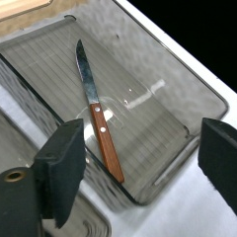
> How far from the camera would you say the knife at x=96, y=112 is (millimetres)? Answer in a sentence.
The estimated depth of the knife at x=96, y=112 from the camera is 262 mm.
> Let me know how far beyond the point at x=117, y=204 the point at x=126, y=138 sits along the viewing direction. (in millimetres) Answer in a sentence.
The additional distance from the camera to the point at x=126, y=138, beyond the point at x=117, y=204, is 60 mm.
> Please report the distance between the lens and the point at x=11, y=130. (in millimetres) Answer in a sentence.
The z-distance from the camera to the point at x=11, y=130 is 232 mm.
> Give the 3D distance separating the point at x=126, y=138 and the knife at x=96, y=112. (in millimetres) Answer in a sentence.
The Euclidean distance from the point at x=126, y=138 to the knife at x=96, y=112 measures 49 mm.
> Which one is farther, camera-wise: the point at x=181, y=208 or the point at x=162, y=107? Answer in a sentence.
In terms of distance to the camera, between the point at x=181, y=208 and the point at x=162, y=107 the larger belongs to the point at x=162, y=107.
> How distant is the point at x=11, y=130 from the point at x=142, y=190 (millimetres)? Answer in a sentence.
The segment joining the point at x=142, y=190 and the point at x=11, y=130 has a length of 157 mm.
